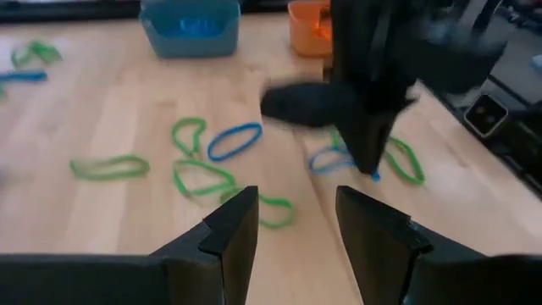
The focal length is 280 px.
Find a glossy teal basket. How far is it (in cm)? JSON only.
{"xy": [190, 26], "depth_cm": 48.0}
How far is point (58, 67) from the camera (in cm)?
42.0
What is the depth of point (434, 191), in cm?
28.6
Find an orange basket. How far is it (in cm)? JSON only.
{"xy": [309, 26], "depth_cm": 42.7}
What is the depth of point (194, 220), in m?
0.254
